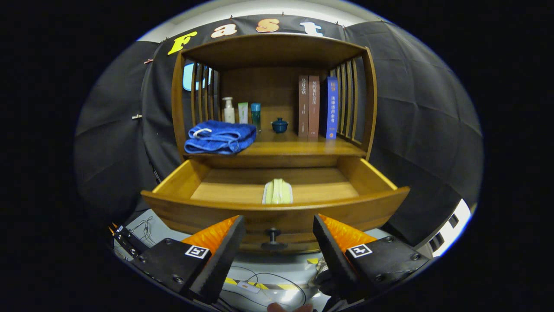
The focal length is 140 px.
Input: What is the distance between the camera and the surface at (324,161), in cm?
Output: 50 centimetres
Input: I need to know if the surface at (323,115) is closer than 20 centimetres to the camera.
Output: no
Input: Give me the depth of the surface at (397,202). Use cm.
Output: 20 centimetres
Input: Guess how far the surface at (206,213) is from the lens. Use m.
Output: 0.18 metres
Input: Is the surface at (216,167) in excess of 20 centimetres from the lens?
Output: yes
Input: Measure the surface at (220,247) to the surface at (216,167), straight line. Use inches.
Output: 18 inches
